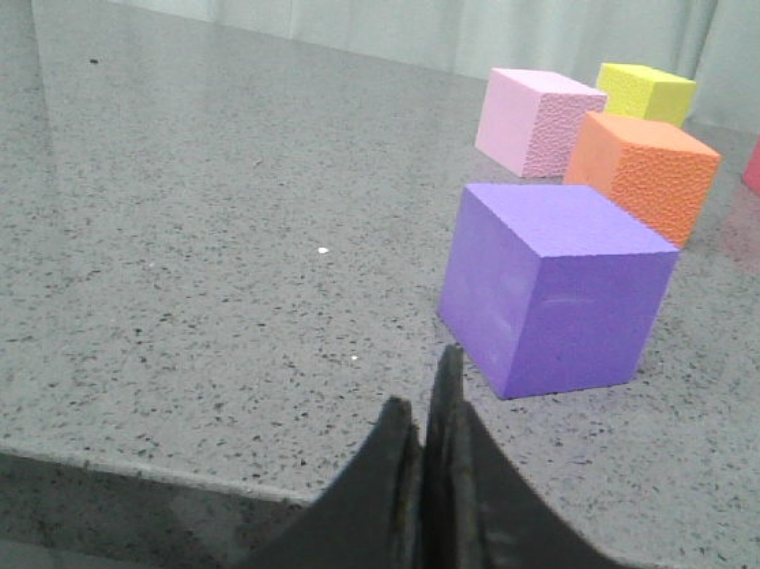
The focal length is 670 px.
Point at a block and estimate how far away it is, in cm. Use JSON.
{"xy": [557, 279], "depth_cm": 22.2}
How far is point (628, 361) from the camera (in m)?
0.26
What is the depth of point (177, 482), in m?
0.18
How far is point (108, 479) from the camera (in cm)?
18.5
